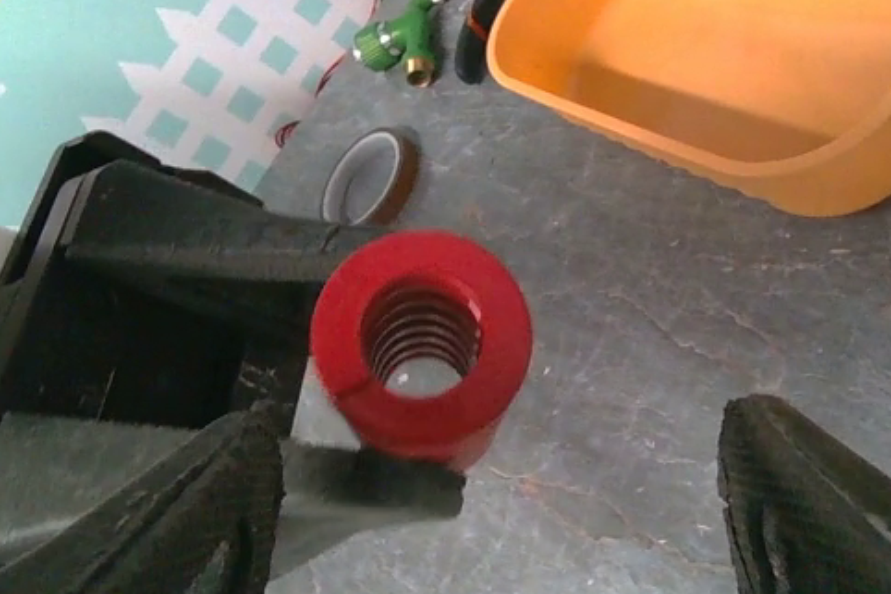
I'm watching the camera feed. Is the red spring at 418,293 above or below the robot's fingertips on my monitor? Above.
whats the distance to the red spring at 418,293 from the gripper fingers 2.1 centimetres.
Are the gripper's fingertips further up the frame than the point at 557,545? Yes.
